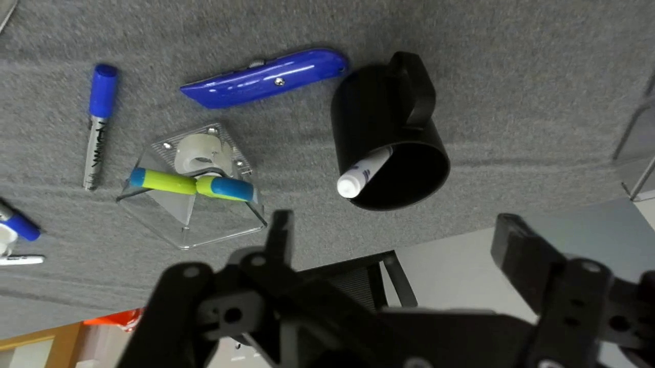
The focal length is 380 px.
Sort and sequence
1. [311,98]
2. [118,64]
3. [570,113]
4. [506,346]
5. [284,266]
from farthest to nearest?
[570,113] > [311,98] > [118,64] > [284,266] > [506,346]

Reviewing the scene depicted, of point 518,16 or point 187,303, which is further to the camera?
point 518,16

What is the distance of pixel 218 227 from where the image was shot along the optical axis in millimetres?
423

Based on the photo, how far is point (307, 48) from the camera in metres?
0.316

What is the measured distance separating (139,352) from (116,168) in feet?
1.244

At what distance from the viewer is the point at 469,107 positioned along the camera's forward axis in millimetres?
387

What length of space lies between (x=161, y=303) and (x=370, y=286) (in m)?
1.071

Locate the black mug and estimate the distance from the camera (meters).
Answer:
[381,125], 0.277 meters

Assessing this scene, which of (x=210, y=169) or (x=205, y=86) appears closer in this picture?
(x=205, y=86)

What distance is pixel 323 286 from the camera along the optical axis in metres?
0.096

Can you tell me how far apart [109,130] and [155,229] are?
105 millimetres

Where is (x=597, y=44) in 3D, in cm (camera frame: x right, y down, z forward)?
(24.6, -12.9, 34.2)

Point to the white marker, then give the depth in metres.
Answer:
(366,175), 0.253 metres

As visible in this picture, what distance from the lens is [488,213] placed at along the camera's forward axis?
560mm

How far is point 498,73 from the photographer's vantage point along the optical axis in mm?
357

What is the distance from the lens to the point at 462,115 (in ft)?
1.297

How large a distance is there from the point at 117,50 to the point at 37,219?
29.2 cm

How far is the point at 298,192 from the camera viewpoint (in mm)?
471

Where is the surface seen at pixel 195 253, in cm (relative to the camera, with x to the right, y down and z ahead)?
(-19.8, 10.2, 56.6)
